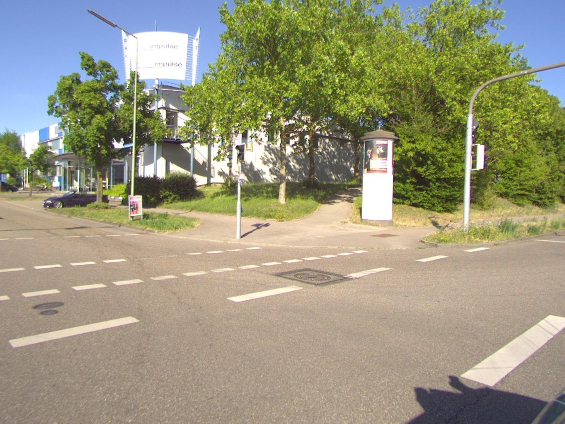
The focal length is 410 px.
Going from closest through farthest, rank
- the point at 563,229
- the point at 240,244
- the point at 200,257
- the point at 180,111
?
the point at 200,257
the point at 240,244
the point at 563,229
the point at 180,111

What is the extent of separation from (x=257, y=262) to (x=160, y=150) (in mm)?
31070

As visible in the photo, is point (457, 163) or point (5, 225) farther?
point (457, 163)

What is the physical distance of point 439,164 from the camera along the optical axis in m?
24.3

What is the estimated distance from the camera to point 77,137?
2215 cm

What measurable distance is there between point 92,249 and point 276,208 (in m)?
13.3

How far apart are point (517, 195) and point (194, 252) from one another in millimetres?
34016

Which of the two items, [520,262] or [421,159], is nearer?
[520,262]

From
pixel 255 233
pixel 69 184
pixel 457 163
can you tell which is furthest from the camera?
pixel 69 184

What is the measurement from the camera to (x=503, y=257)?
1110 centimetres

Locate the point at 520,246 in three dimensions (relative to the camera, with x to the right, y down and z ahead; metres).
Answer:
(7.34, 1.02, 13.81)

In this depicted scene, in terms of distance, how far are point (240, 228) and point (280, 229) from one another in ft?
5.38

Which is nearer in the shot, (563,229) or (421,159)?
(563,229)

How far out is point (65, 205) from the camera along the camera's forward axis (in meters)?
26.3

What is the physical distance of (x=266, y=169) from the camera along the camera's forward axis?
47.6m

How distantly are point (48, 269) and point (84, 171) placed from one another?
43.7m

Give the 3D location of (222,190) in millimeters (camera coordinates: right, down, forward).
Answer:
(-4823, -1621, 32484)

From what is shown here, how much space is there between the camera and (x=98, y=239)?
12426mm

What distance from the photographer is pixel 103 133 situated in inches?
868

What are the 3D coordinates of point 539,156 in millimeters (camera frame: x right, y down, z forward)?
(21196, -4468, 36792)

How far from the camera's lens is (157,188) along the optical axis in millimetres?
29514

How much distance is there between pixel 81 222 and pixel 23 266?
1151 cm

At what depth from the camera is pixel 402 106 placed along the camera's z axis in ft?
86.4
